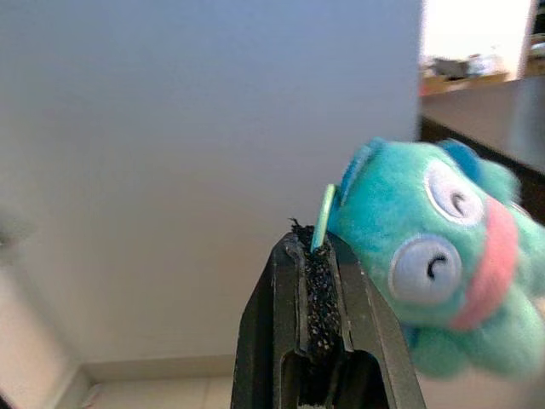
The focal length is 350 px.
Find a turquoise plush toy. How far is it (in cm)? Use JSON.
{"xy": [430, 217], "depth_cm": 10.5}
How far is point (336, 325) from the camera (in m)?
0.07
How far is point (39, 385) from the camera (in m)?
0.84
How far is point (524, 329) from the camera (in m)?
0.11
